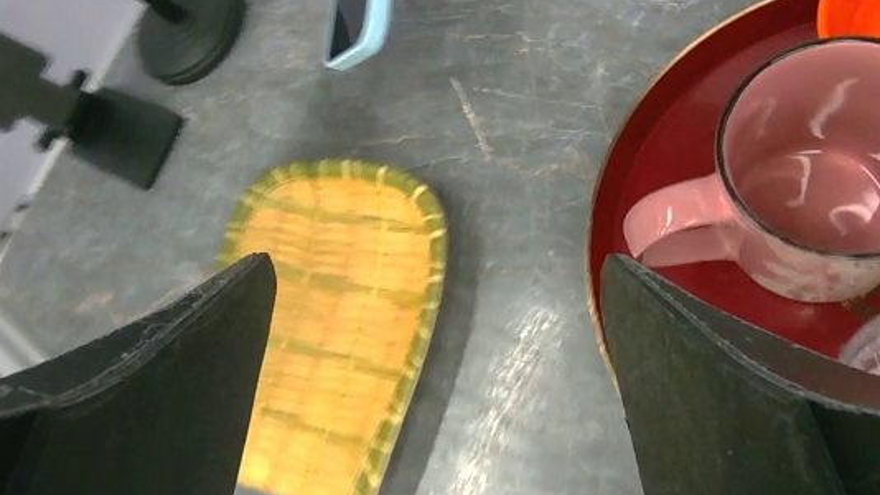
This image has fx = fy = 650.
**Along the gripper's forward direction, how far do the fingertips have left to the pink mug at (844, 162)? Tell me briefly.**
Looks like 12.9 cm.

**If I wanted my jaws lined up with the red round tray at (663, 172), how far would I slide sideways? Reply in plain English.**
12.8 cm right to line up with the red round tray at (663, 172).

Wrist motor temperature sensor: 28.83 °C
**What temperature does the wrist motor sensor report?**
The wrist motor sensor reports a temperature of 28.83 °C.

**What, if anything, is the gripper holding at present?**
The gripper is not holding anything.

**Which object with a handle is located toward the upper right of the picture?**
It is a pink mug with a dark rim.

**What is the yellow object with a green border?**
A woven mat or tray

